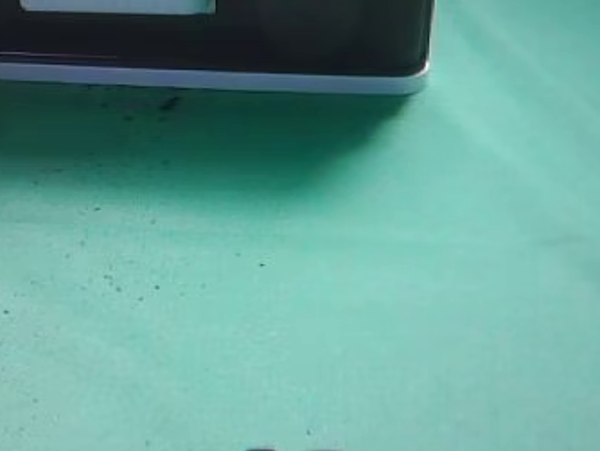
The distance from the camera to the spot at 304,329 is 34.9 centimetres.
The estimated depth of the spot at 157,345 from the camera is 34.2 centimetres.
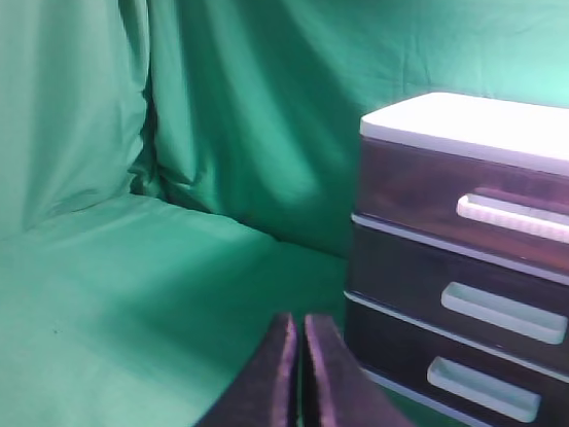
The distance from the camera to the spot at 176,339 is 65.8 centimetres.
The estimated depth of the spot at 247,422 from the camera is 7.4 centimetres.
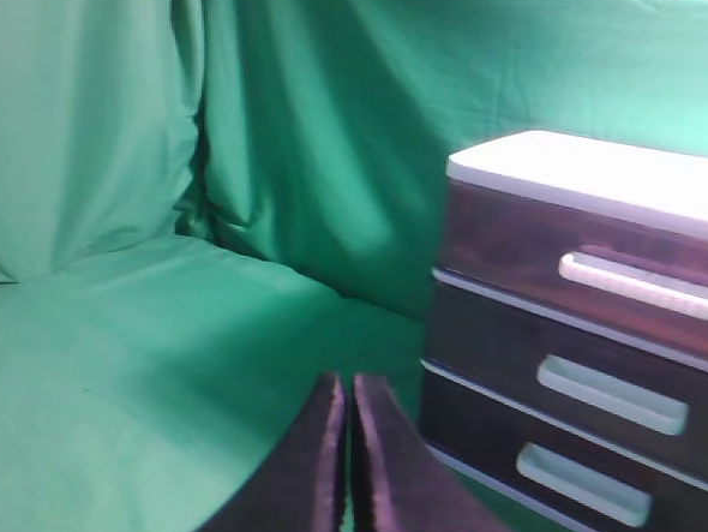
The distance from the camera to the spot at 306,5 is 78.6 centimetres.
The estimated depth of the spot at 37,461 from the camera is 56.9 centimetres.
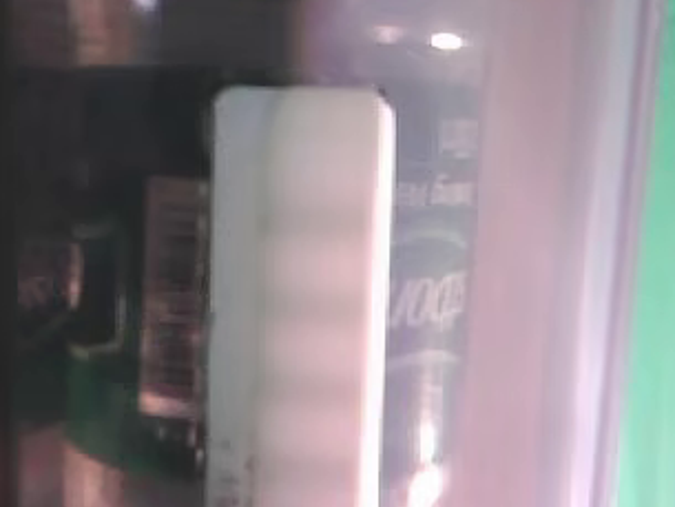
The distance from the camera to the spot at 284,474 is 10.0 centimetres.
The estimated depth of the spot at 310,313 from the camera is 10.0 centimetres.
